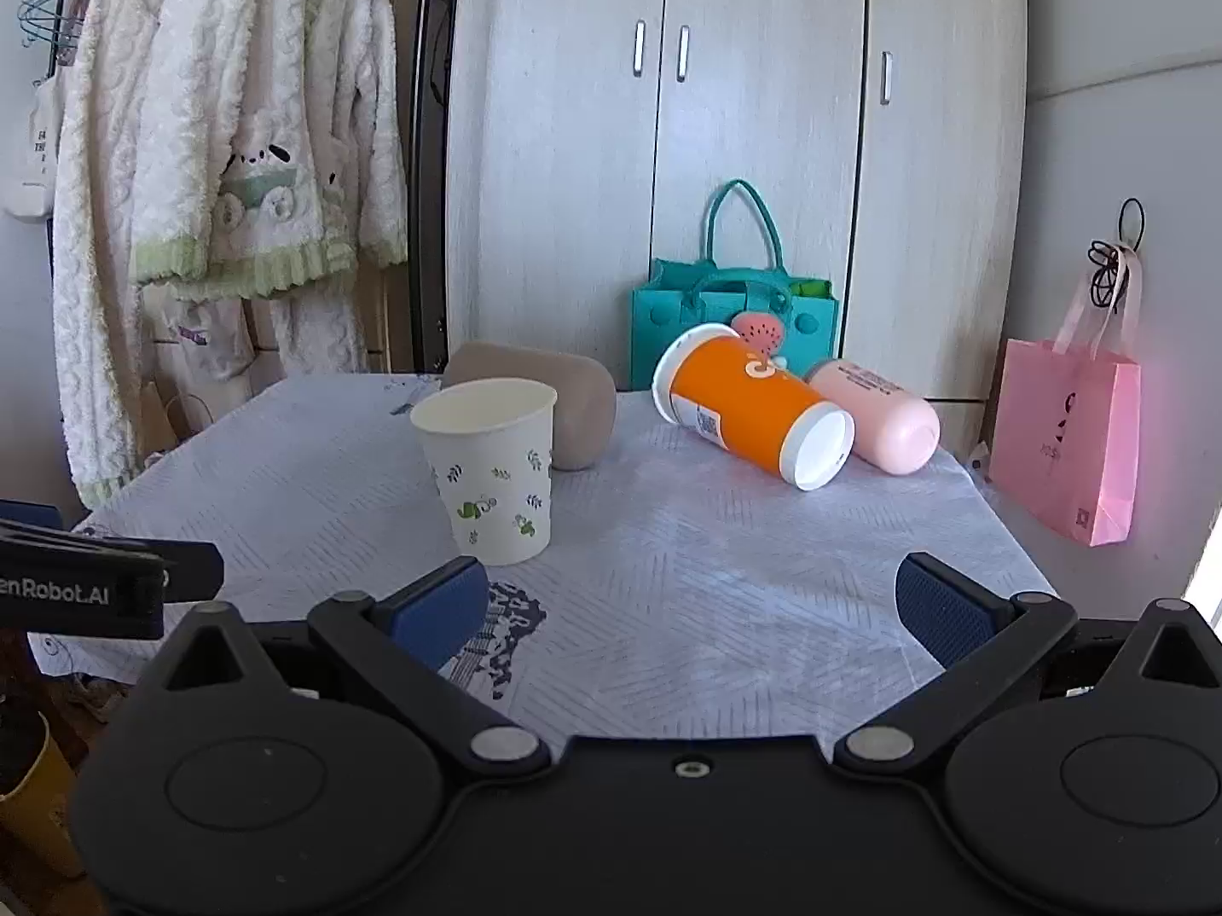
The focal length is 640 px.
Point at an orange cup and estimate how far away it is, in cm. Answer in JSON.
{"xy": [713, 386], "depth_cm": 43.3}
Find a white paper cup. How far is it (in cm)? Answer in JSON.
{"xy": [485, 432], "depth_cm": 26.7}
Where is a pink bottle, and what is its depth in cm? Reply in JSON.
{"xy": [893, 425], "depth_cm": 42.0}
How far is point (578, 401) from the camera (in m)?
0.385
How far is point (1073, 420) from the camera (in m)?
0.805
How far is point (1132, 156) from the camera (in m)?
0.729
